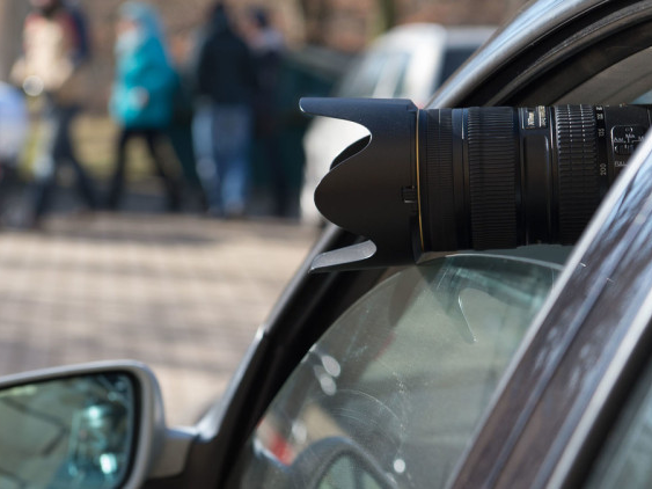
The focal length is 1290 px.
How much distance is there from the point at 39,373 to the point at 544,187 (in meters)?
0.93

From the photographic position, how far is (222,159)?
1197 centimetres

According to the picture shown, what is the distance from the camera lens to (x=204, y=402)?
5.46 metres

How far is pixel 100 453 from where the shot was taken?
80.0 inches

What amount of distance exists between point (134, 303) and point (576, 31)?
6.74 m

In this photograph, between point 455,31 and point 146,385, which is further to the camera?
point 455,31

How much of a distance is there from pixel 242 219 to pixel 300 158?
6.00 ft

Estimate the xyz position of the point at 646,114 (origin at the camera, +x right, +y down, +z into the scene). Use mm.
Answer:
(367, -149, 1462)

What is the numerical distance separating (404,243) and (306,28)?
1766 cm

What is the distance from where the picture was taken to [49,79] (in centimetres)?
1080

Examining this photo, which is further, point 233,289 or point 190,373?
point 233,289

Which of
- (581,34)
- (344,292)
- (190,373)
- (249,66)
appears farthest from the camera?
(249,66)

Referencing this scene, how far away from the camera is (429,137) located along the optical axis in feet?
4.77

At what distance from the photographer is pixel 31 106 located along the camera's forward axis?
444 inches

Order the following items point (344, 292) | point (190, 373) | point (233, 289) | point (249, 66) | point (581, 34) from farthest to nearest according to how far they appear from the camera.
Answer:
point (249, 66)
point (233, 289)
point (190, 373)
point (344, 292)
point (581, 34)

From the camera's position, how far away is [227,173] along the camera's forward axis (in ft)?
39.2

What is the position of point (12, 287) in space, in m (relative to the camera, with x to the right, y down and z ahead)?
(-2.02, 0.28, 8.35)

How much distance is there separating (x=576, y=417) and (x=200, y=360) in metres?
5.76

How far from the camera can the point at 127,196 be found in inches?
550

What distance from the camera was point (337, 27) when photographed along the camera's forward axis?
904 inches

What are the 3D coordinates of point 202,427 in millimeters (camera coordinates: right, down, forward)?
(-193, 284, 2015)

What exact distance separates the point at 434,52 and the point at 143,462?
7.03 m

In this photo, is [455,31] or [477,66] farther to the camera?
[455,31]
